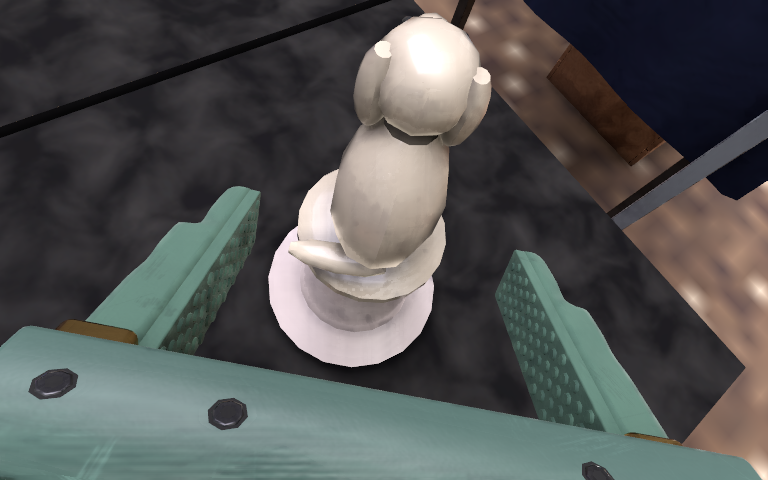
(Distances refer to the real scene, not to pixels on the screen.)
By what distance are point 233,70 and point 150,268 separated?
0.357m

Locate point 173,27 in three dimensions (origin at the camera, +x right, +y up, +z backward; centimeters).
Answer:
(-19.3, 19.5, -41.1)

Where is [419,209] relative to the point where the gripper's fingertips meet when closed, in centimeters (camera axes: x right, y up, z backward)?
(1.4, 1.4, -2.5)

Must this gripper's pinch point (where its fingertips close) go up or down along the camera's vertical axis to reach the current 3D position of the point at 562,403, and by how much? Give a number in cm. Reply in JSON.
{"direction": "down", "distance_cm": 3.6}

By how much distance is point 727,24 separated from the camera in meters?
0.555

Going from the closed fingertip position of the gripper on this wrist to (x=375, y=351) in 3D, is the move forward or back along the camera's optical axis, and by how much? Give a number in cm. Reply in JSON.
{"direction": "forward", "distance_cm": 16.0}

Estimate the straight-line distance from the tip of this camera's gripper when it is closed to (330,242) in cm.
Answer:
7.1

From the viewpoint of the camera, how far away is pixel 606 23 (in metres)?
0.676

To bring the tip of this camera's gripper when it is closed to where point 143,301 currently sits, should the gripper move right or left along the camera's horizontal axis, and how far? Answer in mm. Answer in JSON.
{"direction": "left", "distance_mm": 47}

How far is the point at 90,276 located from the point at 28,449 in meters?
0.312

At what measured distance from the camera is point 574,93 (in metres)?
1.510

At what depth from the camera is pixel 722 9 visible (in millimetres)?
553

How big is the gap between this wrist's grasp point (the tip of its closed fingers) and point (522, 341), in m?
0.053

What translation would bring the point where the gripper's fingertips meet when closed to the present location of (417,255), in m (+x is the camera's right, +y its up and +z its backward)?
(0.018, -0.006, -0.088)

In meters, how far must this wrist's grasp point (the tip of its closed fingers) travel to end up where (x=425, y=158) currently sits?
0.040

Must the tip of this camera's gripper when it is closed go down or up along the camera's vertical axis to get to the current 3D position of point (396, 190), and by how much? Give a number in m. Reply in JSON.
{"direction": "up", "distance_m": 0.021}

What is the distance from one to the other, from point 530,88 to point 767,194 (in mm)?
893

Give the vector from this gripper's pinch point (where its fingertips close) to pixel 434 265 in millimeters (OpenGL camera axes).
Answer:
(27, -12, -91)

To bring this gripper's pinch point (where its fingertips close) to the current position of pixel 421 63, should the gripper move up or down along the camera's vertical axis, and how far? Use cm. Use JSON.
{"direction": "up", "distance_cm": 5.9}

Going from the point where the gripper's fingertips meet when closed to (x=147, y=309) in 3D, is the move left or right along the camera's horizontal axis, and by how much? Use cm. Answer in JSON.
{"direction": "left", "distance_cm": 4.5}
